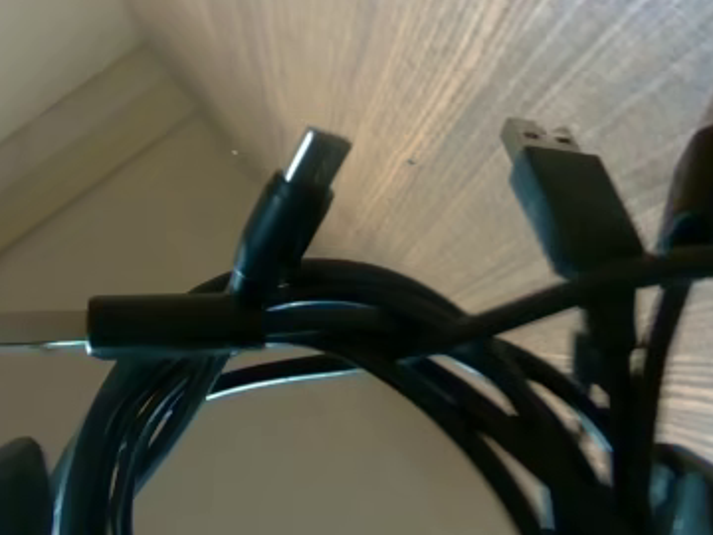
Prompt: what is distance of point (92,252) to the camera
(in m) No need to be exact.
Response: 0.75 meters.

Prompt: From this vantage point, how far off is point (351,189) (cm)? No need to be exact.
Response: 45 centimeters.

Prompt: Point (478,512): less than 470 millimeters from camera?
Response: Nope.

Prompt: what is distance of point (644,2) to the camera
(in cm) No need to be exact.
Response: 13 centimeters.

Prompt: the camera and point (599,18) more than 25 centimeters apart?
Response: Nope.

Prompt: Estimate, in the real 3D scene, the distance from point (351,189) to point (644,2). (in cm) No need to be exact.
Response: 32 centimeters.

